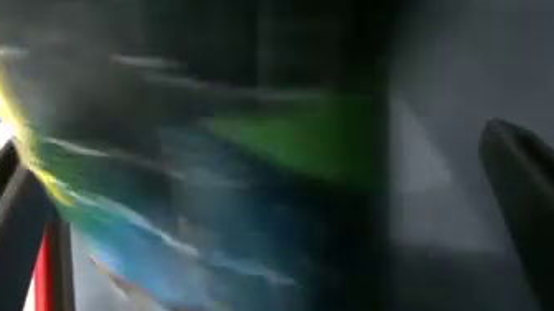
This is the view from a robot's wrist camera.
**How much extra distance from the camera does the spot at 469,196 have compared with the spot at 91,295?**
3 cm

